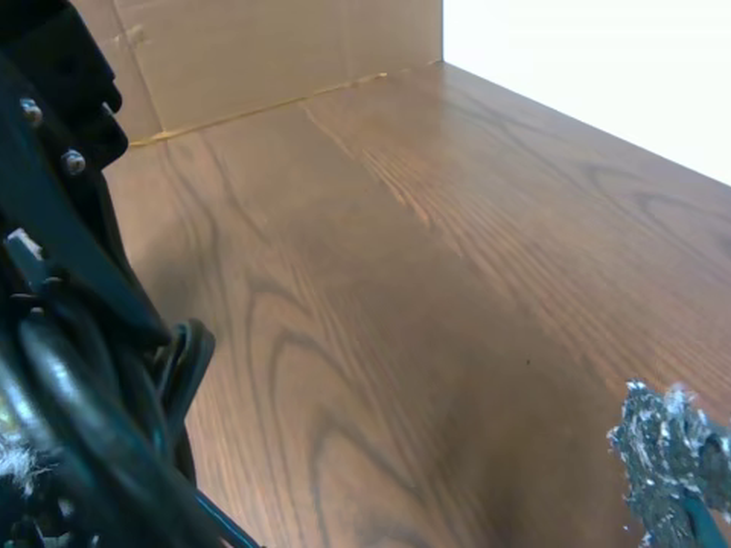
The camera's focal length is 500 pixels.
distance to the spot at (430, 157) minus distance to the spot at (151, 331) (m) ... 0.65
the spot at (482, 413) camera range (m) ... 0.41
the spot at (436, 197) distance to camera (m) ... 0.67
